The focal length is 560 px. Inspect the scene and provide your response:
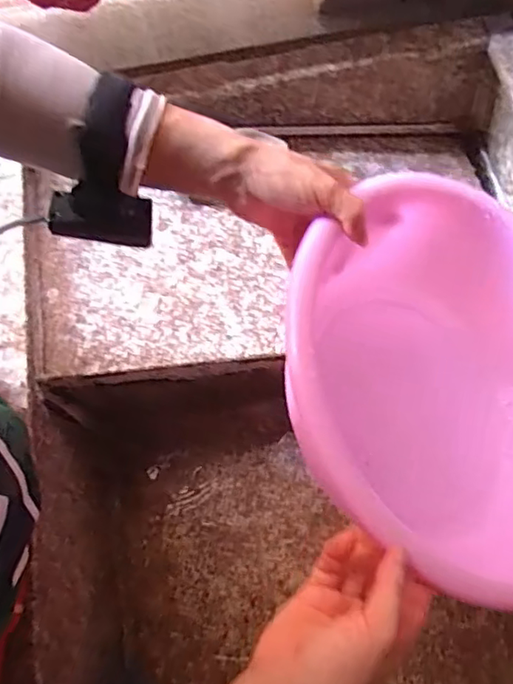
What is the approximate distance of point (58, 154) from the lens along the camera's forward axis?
0.385 m

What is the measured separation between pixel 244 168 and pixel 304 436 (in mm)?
202

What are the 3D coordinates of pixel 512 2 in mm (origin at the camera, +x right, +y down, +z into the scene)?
(295, -381, 654)

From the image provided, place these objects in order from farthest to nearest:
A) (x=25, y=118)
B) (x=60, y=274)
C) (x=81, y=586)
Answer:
(x=60, y=274)
(x=81, y=586)
(x=25, y=118)

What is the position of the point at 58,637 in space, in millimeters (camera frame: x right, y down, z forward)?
(-168, 258, 483)

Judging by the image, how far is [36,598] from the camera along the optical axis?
17.80 inches

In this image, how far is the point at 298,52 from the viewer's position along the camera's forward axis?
2.148 feet

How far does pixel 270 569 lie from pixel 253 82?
1.795 ft

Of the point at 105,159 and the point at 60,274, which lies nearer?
the point at 105,159

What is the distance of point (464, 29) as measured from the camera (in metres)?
0.647

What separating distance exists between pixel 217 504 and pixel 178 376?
18.0 cm

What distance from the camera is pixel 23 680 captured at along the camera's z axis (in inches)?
16.43

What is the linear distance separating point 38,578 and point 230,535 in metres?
0.242

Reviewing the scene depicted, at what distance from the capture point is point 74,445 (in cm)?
61.6

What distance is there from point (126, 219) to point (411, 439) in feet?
1.179

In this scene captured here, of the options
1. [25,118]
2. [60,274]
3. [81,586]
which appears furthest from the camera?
[60,274]

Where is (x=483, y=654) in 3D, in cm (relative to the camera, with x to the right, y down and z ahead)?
(24.5, 33.7, 56.0)

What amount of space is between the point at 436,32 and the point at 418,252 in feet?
0.887

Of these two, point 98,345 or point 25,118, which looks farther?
point 98,345

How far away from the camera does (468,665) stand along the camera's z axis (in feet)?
1.834

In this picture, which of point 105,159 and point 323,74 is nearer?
point 105,159

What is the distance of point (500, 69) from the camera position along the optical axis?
0.619m

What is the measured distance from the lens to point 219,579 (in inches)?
24.99
